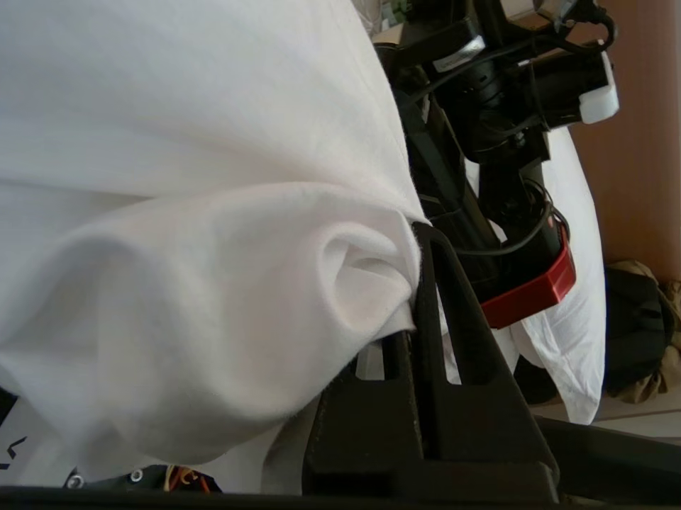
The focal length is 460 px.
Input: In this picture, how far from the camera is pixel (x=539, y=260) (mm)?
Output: 494 mm.
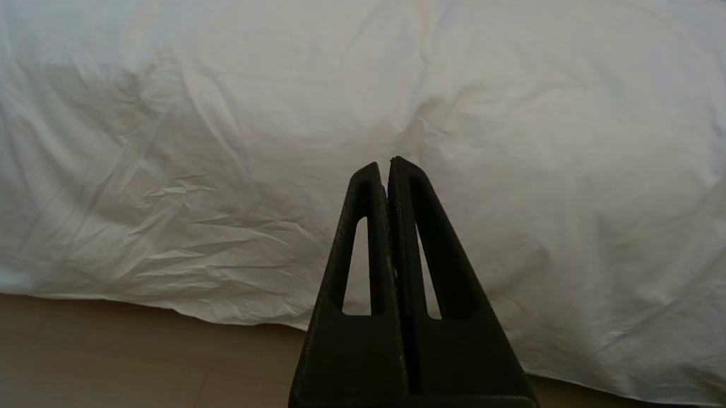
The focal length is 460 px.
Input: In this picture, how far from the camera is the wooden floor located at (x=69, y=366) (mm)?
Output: 805 mm.
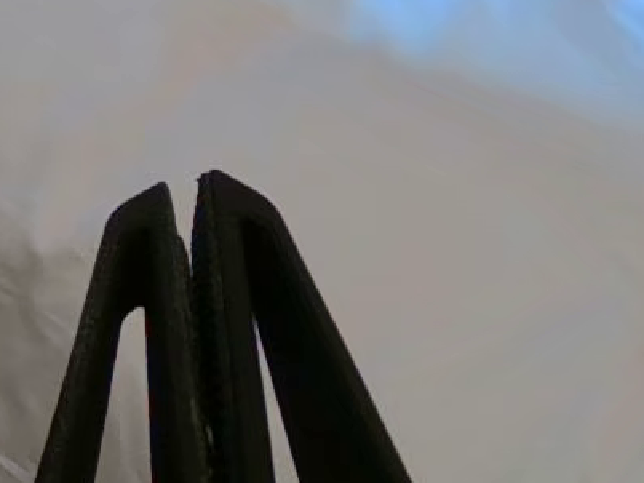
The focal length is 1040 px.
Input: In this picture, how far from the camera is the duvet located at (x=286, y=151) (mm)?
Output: 654 mm.
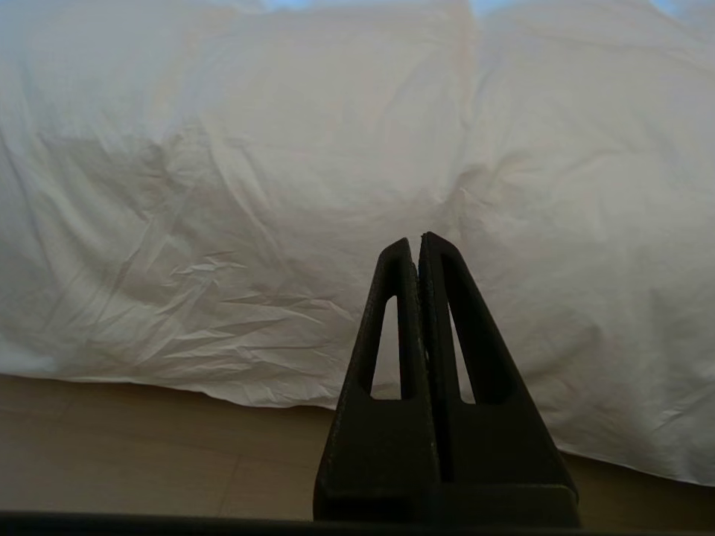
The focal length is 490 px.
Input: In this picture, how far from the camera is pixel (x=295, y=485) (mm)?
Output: 803 mm.
